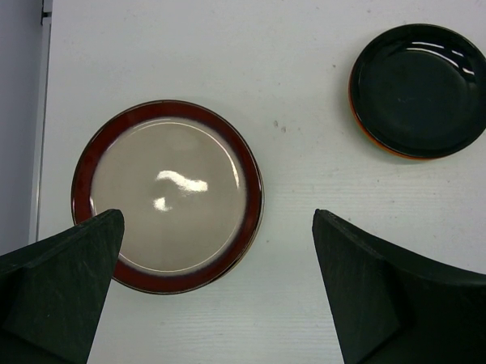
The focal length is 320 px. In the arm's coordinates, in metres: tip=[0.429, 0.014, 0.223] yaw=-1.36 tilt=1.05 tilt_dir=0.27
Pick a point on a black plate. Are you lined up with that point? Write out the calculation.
Black plate: at (418, 79)
Spot straight below the gripper: (243, 225)
Error right in the picture ≈ 0.196 m
Error up in the picture ≈ 0.159 m
Picture right, in the arm's axes = (cos(yaw), sin(yaw)) = (cos(-1.36), sin(-1.36)) = (0.209, -0.978)
Picture up, in the arm's axes = (-sin(yaw), cos(yaw)) = (0.978, 0.209)
Move = error right × picture right + error up × picture up = 0.196 × (0.209, -0.978) + 0.159 × (0.978, 0.209) = (0.196, -0.158) m
Target = tip + move = (0.429, 0.014) + (0.196, -0.158) = (0.625, -0.144) m
Distance to move = √(0.196² + (-0.158)²) = 0.252 m
Lined up (within 0.02 m)? 0.252 ≥ 0.02, so no
